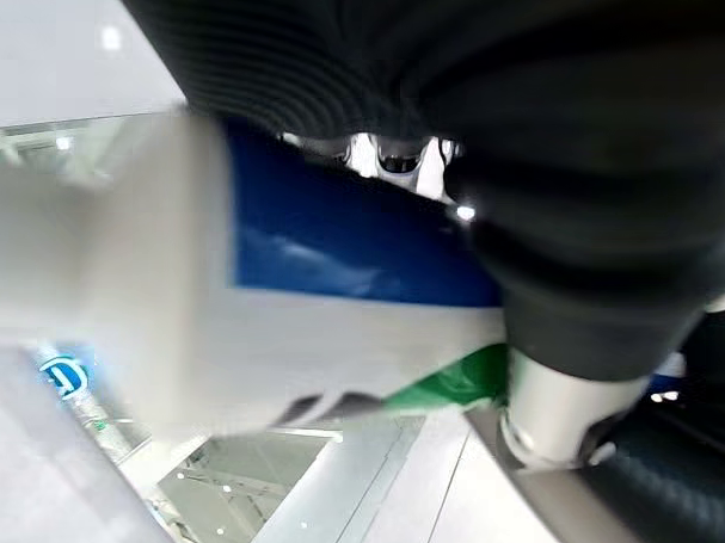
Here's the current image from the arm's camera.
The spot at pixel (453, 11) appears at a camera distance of 5 centimeters.
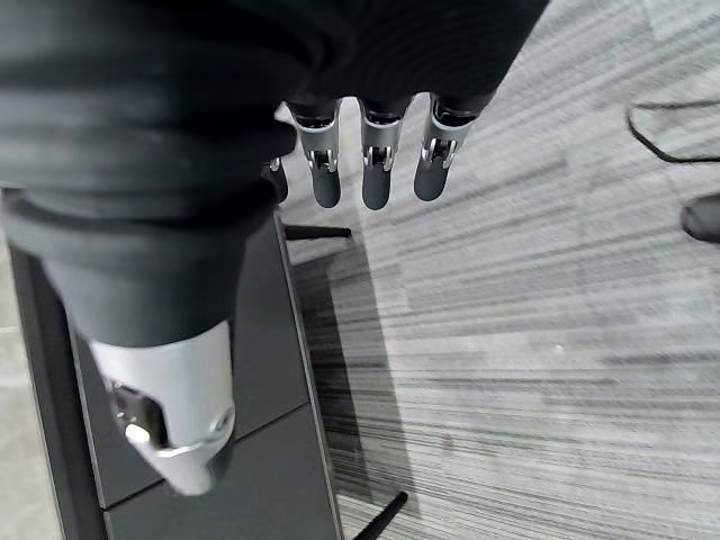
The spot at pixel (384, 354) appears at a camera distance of 80 centimeters.
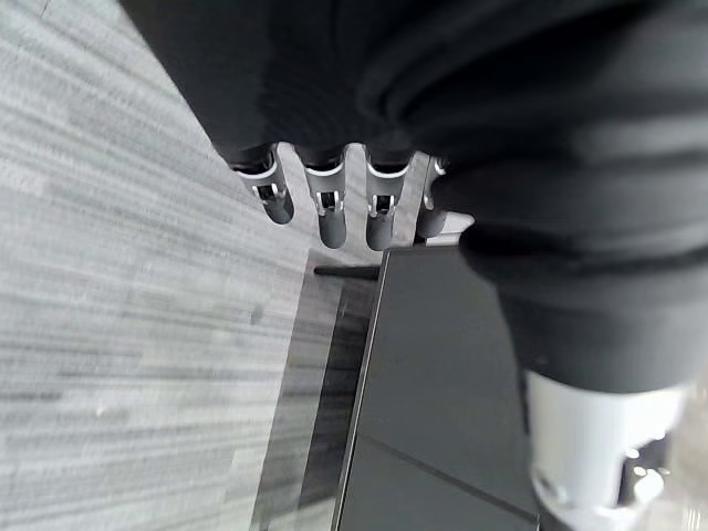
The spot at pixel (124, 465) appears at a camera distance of 59 centimeters.
